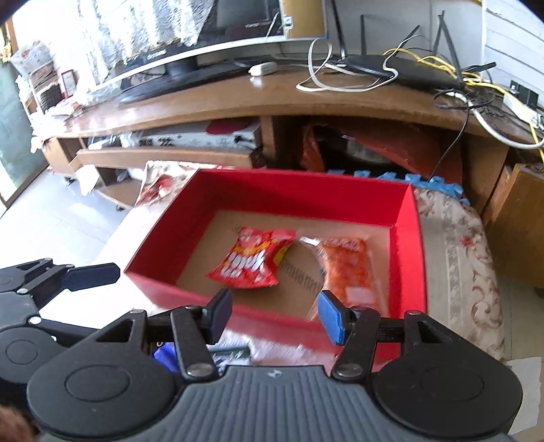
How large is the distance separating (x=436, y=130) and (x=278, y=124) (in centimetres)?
32.0

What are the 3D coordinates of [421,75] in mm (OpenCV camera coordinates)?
(260, -284, 324)

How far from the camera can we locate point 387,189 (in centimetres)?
28.1

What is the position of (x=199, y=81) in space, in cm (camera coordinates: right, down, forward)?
(-17.6, -36.5, 49.5)

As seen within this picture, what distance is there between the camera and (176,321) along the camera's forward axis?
0.265 feet

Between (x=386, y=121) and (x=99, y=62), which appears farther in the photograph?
(x=99, y=62)

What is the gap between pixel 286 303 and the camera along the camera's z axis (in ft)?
0.85

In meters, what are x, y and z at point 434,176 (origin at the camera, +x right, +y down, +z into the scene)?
(0.278, -0.104, 0.371)

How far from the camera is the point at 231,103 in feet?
1.16

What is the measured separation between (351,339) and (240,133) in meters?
0.41

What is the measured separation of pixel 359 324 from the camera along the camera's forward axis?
0.08 meters

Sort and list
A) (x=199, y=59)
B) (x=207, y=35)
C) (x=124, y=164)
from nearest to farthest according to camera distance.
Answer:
(x=207, y=35)
(x=124, y=164)
(x=199, y=59)

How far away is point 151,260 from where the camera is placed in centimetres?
26.2

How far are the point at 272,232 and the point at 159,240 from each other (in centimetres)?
13.7

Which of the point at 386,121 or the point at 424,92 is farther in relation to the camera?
the point at 386,121

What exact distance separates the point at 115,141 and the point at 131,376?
2.412ft

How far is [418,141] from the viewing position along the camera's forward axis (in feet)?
1.25

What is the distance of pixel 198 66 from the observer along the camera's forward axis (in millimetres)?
651

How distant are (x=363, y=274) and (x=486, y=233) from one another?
0.27 meters

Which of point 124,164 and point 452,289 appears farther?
point 124,164

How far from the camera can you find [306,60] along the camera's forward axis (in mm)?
556

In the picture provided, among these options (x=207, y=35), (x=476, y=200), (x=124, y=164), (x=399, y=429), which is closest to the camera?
(x=399, y=429)

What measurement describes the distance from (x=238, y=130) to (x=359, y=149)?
0.23 m
